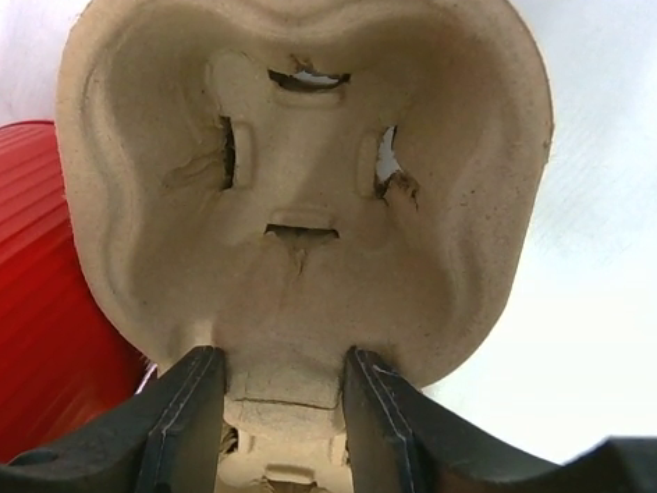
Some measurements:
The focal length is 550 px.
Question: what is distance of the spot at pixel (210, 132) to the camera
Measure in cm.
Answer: 15.7cm.

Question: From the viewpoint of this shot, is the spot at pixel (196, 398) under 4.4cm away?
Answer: No.

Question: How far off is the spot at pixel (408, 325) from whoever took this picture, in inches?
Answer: 5.7in.

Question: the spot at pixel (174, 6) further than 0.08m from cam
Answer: Yes.

